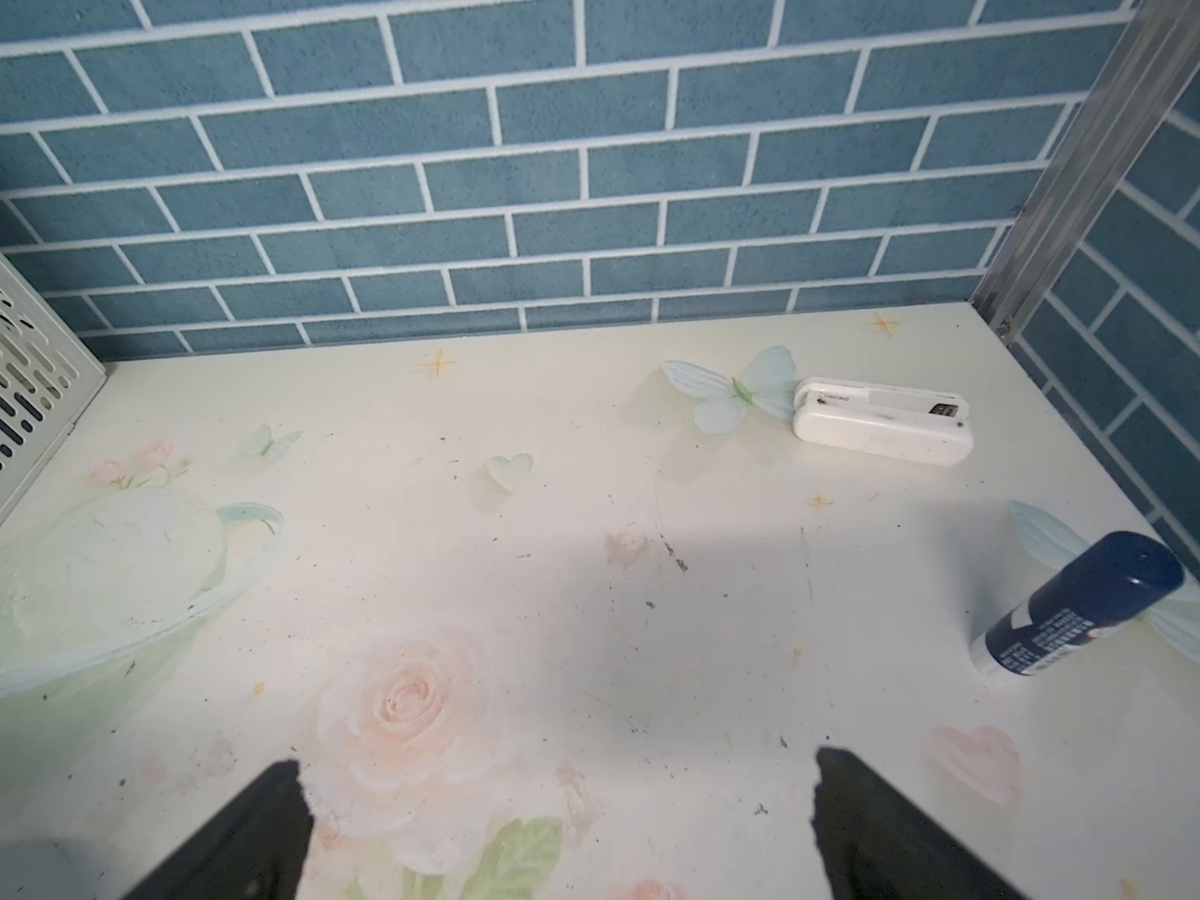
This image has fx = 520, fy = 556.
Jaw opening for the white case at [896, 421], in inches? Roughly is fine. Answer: It measures about 2 in.
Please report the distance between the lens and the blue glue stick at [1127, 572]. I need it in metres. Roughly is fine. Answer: That's 0.20 m.
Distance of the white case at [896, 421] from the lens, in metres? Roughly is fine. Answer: Close to 0.34 m.
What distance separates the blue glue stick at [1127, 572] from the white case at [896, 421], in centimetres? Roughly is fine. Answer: Approximately 16 cm.
